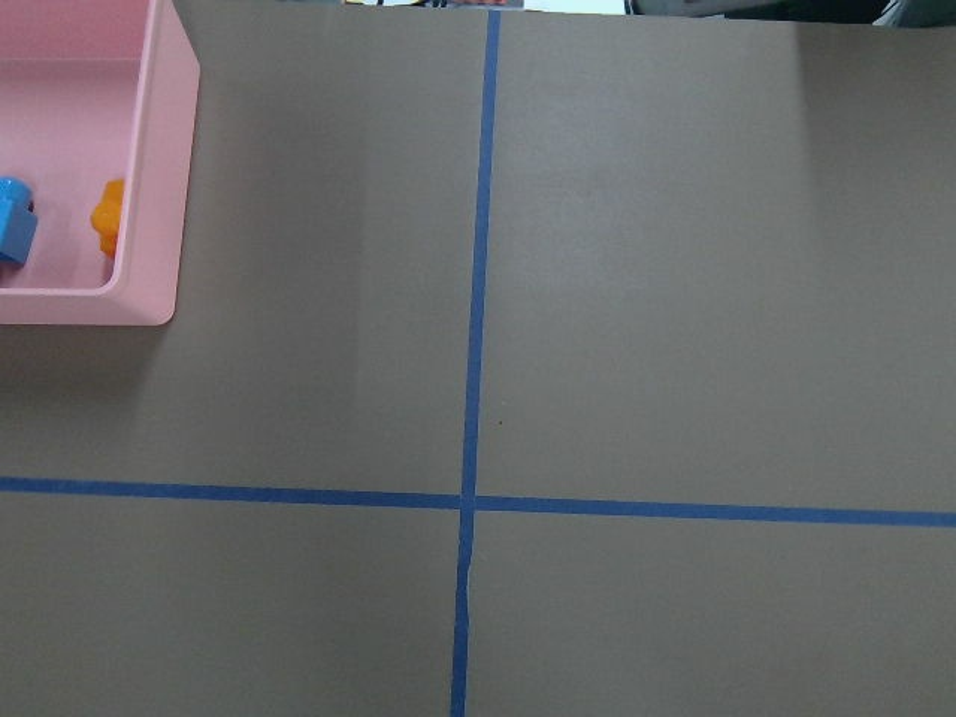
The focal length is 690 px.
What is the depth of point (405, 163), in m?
0.540
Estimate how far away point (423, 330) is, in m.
0.509
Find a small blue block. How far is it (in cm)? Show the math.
Position in the image: (18, 223)
Edge pixels: (18, 181), (18, 263)
Size in pixels = 263 - 181 = 82 px
Physical size ≈ 6.0 cm
Distance = focal length · physical size / size in pixels = 690 · 6.0 / 82 = 50.5 cm
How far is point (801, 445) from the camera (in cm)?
49.4
